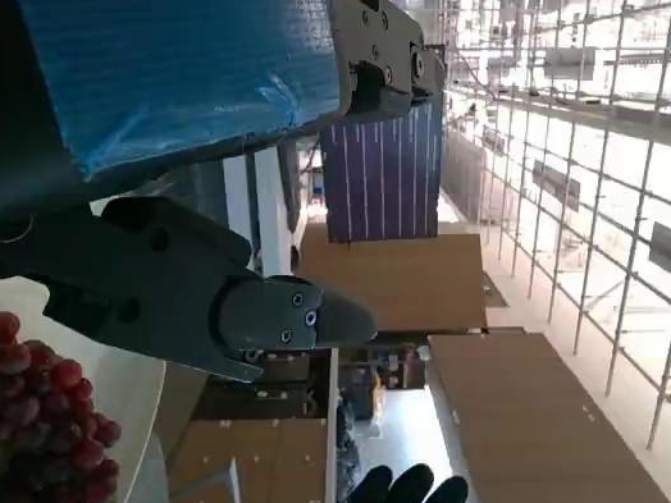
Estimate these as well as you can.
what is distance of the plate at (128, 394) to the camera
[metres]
0.448 m.
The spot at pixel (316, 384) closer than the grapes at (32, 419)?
No.
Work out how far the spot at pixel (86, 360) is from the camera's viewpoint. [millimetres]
427 mm.
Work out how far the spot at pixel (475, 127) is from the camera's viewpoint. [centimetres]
479.7 cm.
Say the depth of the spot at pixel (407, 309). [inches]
119.2 in.
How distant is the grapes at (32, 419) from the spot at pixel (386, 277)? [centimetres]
281.4 cm.
